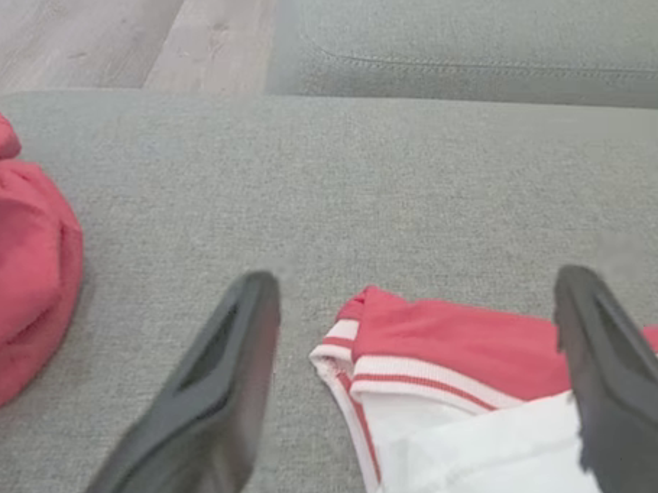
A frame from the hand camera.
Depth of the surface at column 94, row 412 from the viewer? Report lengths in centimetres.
25.1 cm
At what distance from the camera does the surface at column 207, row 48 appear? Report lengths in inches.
57.9 in
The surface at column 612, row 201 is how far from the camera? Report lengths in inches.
13.6 in
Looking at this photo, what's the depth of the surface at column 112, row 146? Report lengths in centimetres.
40.3 cm
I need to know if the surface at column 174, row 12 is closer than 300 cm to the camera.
yes
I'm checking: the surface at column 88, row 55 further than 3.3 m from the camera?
no
